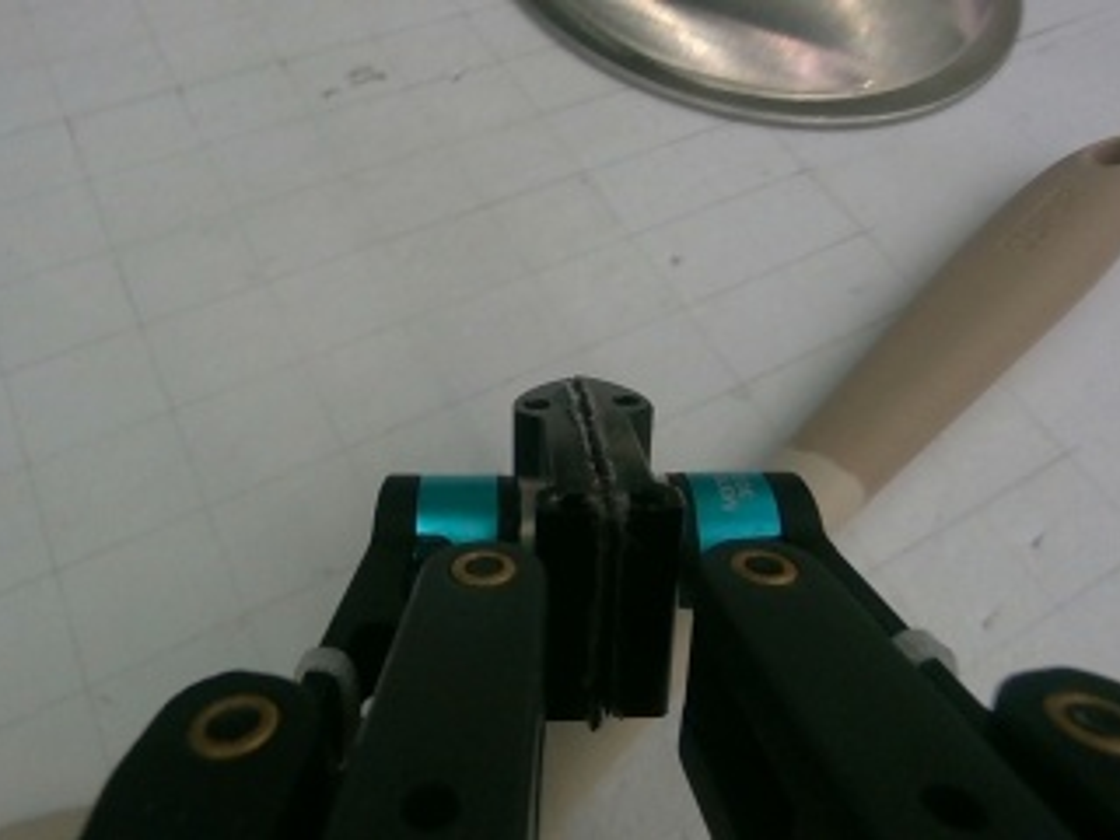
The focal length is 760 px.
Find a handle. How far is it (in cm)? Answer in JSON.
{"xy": [1034, 257], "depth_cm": 14.8}
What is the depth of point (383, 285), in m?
0.147
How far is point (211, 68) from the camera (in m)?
0.172
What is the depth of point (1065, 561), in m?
0.130
